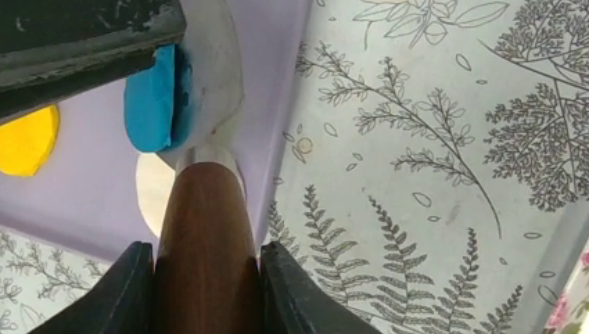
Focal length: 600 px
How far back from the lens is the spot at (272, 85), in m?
around 0.292 m

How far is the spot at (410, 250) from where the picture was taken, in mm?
around 262 mm

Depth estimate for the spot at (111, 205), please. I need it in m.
around 0.320 m

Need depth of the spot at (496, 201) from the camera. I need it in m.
around 0.252 m

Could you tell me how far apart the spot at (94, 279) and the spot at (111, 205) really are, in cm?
around 4.4 cm

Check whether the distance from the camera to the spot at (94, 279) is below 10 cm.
no

